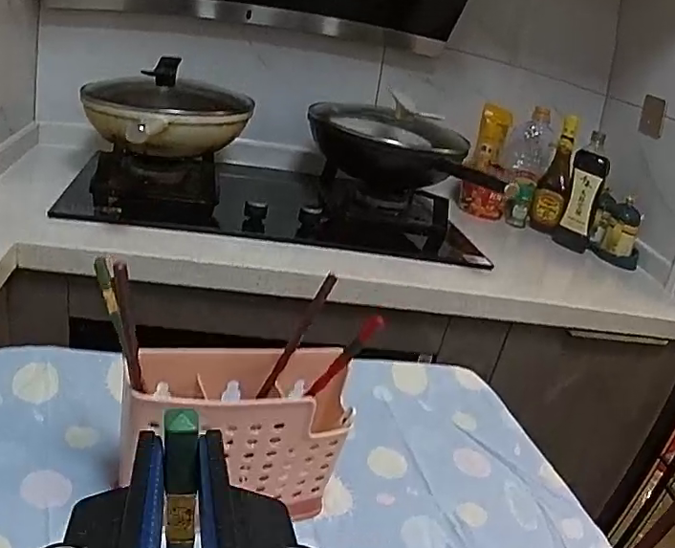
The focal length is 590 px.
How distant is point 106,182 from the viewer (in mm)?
966

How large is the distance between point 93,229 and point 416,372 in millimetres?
509

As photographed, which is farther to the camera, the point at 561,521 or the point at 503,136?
the point at 503,136

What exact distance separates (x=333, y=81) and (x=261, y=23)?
0.721 ft

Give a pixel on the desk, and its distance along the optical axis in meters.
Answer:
(466, 496), 0.574 meters

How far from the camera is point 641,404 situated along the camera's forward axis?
1135 mm

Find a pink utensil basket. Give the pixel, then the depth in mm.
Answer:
(243, 439), 420 mm

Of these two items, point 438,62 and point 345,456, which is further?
point 438,62

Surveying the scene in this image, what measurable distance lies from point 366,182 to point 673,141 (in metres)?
0.78

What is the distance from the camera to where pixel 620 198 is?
1.40 metres

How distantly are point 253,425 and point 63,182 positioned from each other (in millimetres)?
781

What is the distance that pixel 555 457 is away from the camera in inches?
44.81

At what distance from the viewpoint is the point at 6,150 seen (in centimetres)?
98.7

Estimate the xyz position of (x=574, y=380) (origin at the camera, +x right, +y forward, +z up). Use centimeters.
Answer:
(46.2, 105.1, -19.1)

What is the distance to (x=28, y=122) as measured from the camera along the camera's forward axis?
114.9 cm

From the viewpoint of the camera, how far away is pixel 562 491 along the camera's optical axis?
0.62 meters

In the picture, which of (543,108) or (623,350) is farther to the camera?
(543,108)

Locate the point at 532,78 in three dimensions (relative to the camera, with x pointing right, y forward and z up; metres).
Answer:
(0.521, 1.400, 0.487)

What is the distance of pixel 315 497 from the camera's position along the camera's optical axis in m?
0.50
